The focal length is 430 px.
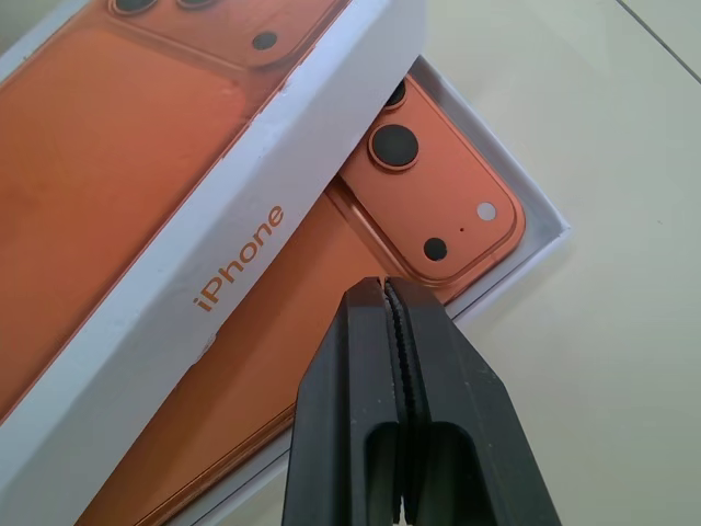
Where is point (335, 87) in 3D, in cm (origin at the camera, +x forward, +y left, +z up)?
(9.8, 0.2, 4.0)

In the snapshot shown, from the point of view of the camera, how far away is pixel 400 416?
0.060m

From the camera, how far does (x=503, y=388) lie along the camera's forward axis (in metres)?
0.065

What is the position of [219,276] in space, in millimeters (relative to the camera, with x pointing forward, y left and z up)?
(91, 26, -3)

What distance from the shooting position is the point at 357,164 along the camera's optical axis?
0.399 feet

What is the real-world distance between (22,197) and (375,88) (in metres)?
0.088

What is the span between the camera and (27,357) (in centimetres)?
8.1

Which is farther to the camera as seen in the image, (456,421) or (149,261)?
(149,261)

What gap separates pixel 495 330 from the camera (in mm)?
137

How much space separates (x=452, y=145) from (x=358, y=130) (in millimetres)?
32

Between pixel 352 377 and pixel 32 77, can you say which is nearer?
pixel 352 377

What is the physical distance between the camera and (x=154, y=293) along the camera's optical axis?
0.081m

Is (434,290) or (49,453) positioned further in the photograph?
(434,290)

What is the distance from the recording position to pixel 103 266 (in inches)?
3.43

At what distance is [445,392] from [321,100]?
6.8 cm

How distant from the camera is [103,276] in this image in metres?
0.086

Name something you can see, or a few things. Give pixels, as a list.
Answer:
- white box (524, 242)
- phone (438, 203)

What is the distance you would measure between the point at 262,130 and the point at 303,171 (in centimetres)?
1.5
